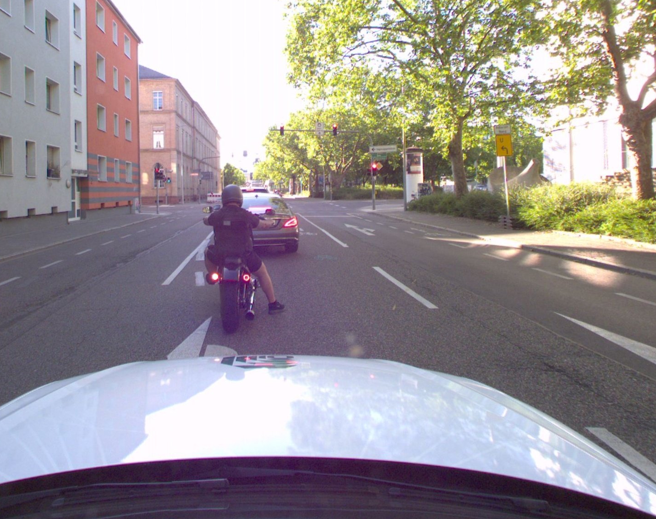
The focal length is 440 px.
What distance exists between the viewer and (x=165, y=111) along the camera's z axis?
44229 millimetres

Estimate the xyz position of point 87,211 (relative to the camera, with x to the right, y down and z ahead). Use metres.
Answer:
(-12.14, -2.28, 20.62)

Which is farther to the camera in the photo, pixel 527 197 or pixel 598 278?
pixel 527 197

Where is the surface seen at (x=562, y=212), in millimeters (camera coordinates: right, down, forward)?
(6623, -1489, 14221)

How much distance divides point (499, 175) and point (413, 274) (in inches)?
512

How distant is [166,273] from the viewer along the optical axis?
8.04 metres

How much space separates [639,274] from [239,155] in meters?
45.2

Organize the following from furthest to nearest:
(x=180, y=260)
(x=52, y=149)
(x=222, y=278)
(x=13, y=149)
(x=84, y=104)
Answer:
(x=84, y=104)
(x=52, y=149)
(x=13, y=149)
(x=180, y=260)
(x=222, y=278)

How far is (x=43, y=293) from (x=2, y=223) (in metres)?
9.46

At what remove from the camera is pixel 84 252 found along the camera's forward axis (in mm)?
11014

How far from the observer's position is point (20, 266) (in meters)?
8.81

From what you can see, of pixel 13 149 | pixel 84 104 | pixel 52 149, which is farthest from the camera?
pixel 84 104

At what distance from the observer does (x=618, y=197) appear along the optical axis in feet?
42.7

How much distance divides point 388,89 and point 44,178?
19.6 meters

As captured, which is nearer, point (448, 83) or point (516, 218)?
point (516, 218)

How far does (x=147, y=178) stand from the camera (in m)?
45.2

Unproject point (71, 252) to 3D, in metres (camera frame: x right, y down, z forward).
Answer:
(-6.76, -0.11, 10.84)

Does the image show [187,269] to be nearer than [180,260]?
Yes

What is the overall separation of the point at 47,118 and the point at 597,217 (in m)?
18.8

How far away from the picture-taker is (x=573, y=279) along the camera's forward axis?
8.33 m

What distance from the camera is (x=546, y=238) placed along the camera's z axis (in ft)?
43.3

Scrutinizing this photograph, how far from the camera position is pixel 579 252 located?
35.7 ft

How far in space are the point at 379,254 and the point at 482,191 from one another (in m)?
10.4
